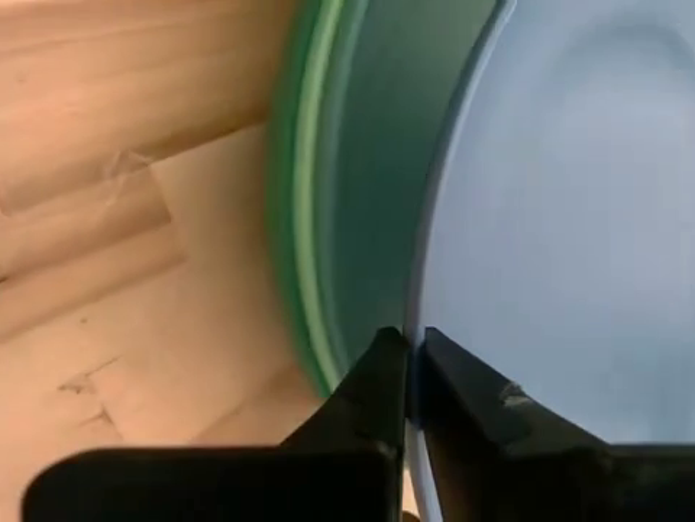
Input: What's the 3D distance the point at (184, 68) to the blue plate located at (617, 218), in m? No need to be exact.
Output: The distance is about 0.14 metres.
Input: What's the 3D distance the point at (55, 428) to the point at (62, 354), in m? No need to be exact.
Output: The distance is about 0.02 metres.
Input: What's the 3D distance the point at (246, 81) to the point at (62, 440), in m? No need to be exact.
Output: The distance is about 0.11 metres.
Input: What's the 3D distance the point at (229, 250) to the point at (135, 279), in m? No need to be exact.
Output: The distance is about 0.03 metres.
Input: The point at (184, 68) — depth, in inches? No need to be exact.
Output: Roughly 5 inches from the viewpoint.
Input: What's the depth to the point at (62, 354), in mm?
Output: The depth is 120 millimetres.
